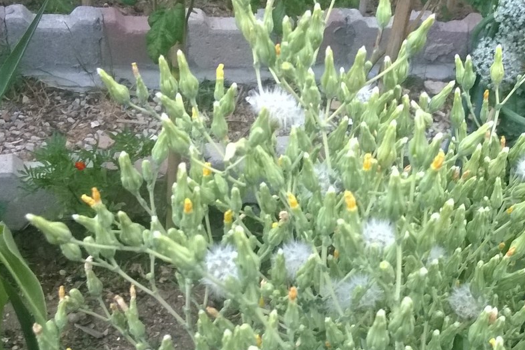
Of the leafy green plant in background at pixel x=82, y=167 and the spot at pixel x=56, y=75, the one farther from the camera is the spot at pixel x=56, y=75.
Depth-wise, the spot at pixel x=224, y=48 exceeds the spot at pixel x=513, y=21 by 0.51 m.
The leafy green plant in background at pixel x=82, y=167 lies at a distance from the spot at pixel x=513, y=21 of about 0.73 m.
